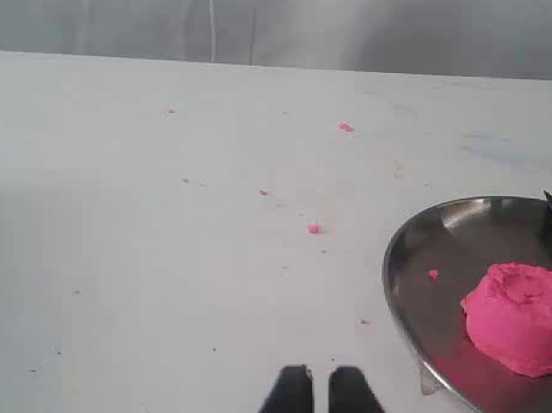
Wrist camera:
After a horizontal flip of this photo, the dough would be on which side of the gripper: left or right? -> left
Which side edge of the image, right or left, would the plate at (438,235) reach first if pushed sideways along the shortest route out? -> right
